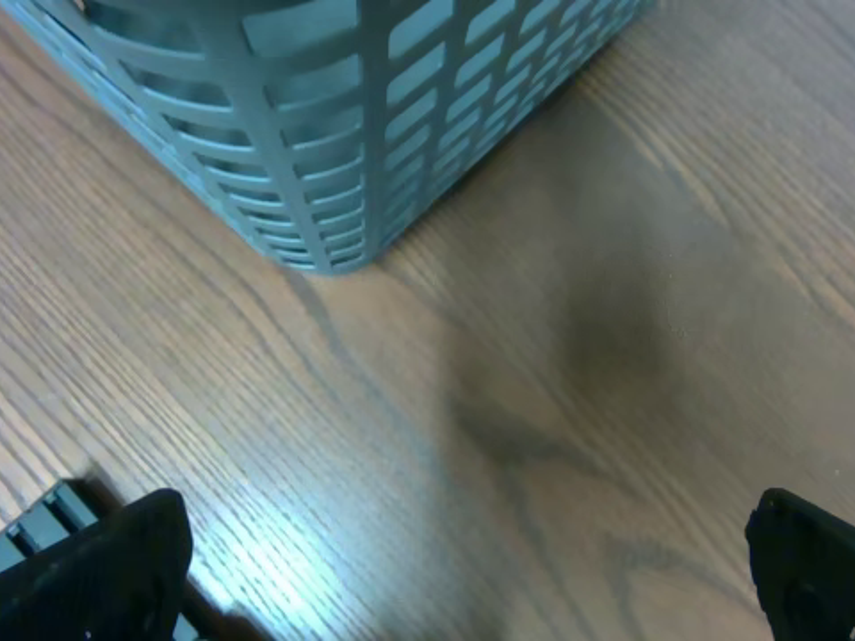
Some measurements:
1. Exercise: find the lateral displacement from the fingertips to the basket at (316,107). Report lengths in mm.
left 41 mm
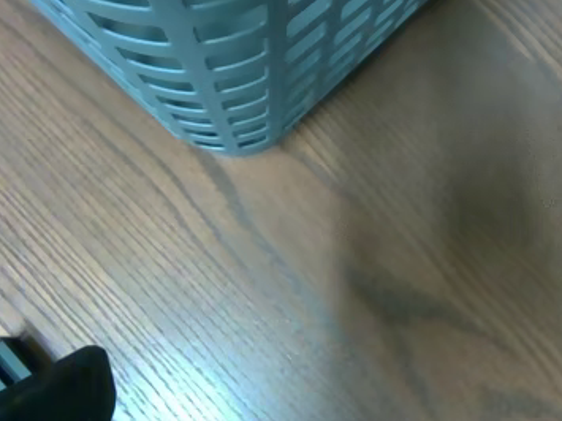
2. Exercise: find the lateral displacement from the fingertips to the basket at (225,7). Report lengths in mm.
left 41 mm
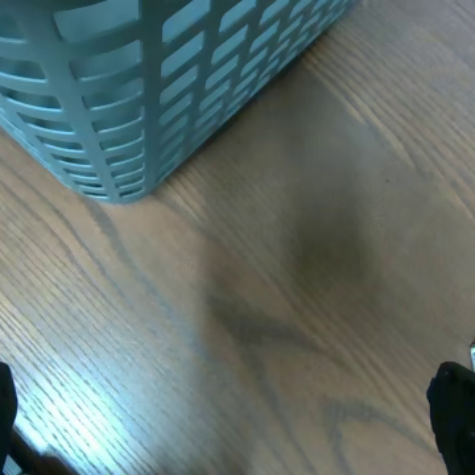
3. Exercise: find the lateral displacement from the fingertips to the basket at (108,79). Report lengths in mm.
left 41 mm
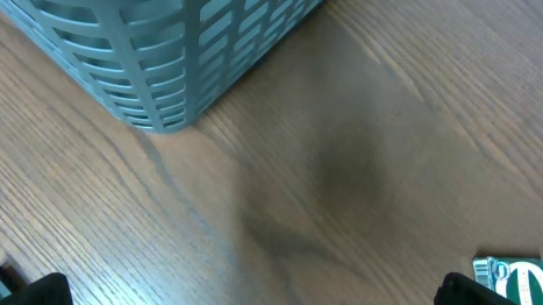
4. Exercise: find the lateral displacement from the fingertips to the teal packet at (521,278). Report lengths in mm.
right 237 mm
